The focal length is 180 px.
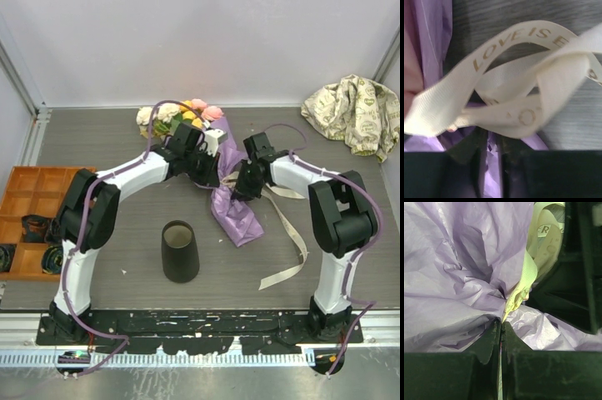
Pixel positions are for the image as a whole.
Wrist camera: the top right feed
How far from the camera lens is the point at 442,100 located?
83 mm

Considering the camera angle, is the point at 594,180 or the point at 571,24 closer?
the point at 594,180

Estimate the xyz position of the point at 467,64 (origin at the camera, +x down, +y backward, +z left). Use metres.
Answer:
(-0.017, -0.086, 0.017)

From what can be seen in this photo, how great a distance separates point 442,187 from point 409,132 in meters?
0.07

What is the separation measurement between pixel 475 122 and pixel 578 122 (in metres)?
0.08

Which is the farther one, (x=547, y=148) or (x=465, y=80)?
(x=547, y=148)

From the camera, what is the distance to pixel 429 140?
131 millimetres

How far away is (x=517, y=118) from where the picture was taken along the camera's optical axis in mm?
93

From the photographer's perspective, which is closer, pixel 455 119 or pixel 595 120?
pixel 455 119

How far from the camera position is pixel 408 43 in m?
0.10

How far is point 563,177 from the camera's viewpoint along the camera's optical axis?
0.03 metres

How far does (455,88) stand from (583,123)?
0.323 feet

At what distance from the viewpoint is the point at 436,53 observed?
111 millimetres

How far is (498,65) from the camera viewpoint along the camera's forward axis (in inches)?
5.11

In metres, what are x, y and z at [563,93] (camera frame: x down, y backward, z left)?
(-0.002, -0.078, -0.026)

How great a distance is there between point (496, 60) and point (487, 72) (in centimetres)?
1.0

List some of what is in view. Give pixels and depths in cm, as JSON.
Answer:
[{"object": "cream fabric ribbon", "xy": [520, 82], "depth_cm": 11.5}]

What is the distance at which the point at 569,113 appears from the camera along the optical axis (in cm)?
13.3
